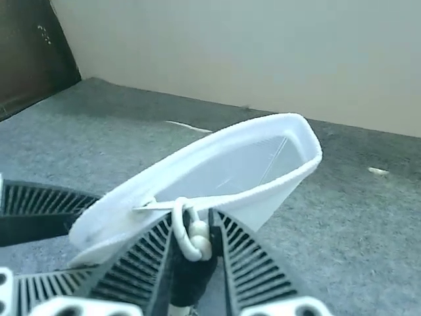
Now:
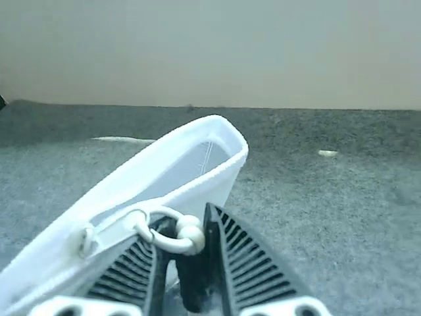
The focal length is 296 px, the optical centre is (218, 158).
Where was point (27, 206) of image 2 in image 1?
[89, 165]
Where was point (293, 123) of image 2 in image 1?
[347, 138]
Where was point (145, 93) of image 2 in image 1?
[209, 88]
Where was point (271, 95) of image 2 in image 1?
[329, 110]
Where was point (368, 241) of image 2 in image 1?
[410, 258]
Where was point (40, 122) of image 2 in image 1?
[111, 99]
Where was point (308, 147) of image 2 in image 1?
[358, 162]
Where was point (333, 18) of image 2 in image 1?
out of view
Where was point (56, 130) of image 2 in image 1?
[124, 107]
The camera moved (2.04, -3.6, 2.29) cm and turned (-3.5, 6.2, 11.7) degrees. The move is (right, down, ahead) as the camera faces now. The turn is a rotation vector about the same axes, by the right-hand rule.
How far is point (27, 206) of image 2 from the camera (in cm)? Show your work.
Match in image 1: (89, 165)
Lens distortion: small
Corrected for the turn = (89, 165) rotated by (3.5, -6.2, -11.7) degrees = (52, 178)
Parallax in y = 178 - 206 = -28 px
Pixels from centre = 178 - 158 = 20 px
Depth = (focal length * move down - pixels from centre * move ahead) / parallax = (296 * (-3.6) - 20 * 2.29) / (-28) = (-1065.6 - 45.8) / (-28) = -1111.4 / (-28) = 39.7 cm
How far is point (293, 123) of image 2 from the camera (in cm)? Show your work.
Match in image 1: (347, 138)
Lens distortion: small
Corrected for the turn = (347, 138) rotated by (3.5, -6.2, -11.7) degrees = (303, 99)
Parallax in y = 99 - 123 = -24 px
Pixels from centre = 99 - 158 = -59 px
Depth = (focal length * move down - pixels from centre * move ahead) / parallax = (296 * (-3.6) - (-59) * 2.29) / (-24) = (-1065.6 - (-135.11)) / (-24) = -930.49 / (-24) = 38.8 cm
